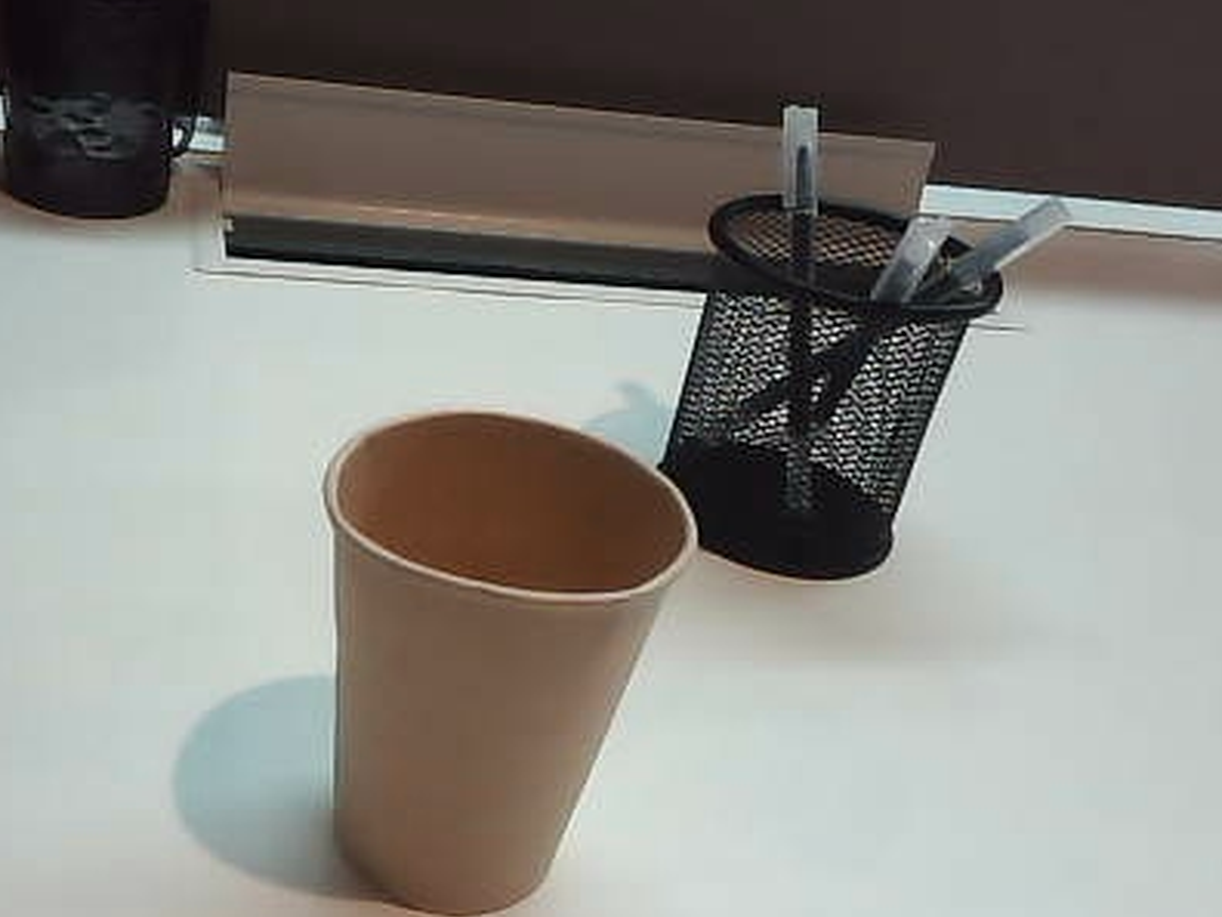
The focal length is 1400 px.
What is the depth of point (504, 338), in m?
0.581
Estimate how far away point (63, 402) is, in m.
0.482
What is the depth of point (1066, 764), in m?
0.389
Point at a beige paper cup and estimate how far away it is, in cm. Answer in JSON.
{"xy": [501, 649], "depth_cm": 26.4}
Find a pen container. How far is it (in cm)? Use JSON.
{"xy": [825, 387], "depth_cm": 42.3}
